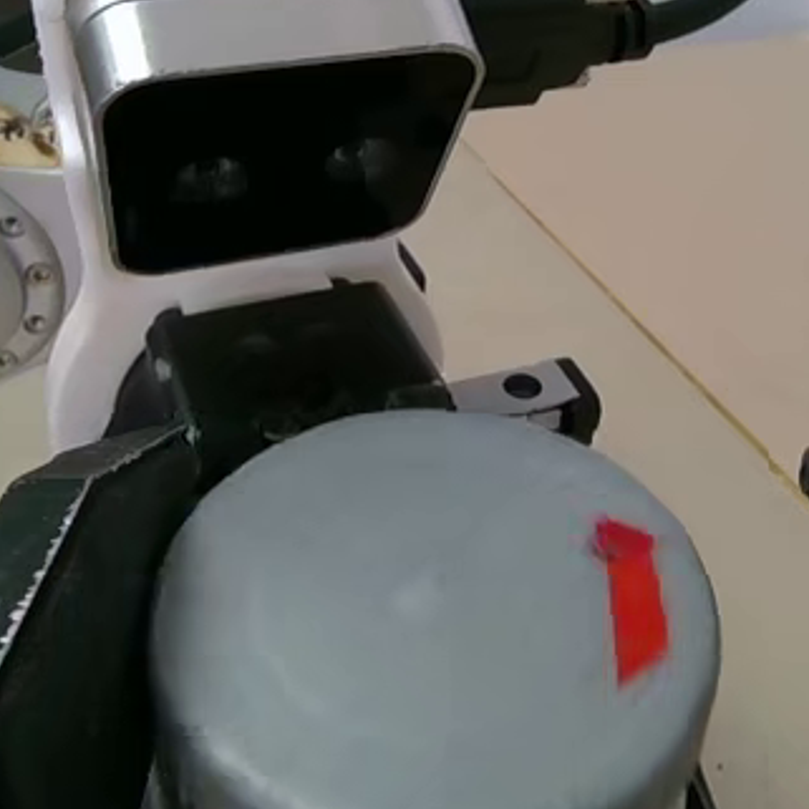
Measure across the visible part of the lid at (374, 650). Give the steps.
Physical size ≈ 4.4 cm
Opposite edges: (154, 607), (705, 717)
Apparent size = √((705 − 154)² + (717 − 607)²) = 562 px
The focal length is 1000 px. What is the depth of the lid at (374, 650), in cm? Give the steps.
Depth = focal length × physical size / apparent size = 1000 × 4.4 / 562 = 7.8 cm
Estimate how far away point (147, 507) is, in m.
0.081
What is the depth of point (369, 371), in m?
0.138
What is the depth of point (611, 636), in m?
0.080
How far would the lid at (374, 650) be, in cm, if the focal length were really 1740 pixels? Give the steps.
Depth = focal length × physical size / apparent size = 1740 × 4.4 / 562 = 13.6 cm
